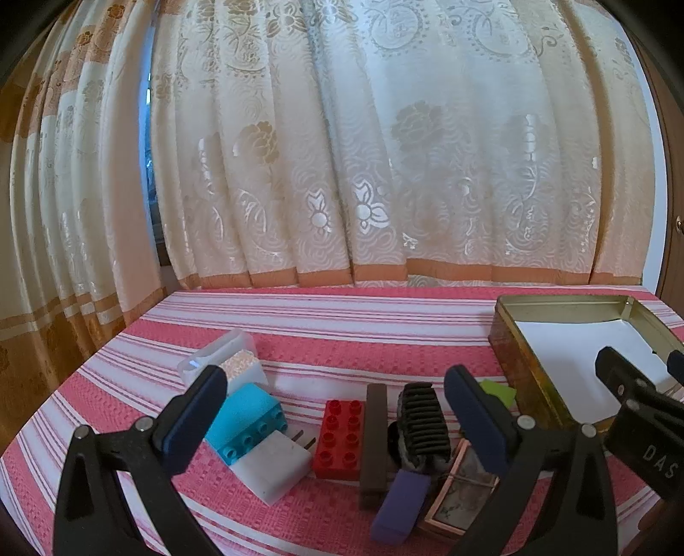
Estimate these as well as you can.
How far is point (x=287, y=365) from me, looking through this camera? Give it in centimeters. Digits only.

26.9

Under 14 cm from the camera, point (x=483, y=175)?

No.

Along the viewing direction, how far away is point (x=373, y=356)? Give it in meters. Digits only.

0.272

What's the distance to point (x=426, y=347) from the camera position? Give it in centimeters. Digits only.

27.7

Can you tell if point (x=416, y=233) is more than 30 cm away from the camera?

Yes.

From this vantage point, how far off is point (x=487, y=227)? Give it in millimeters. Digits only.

362

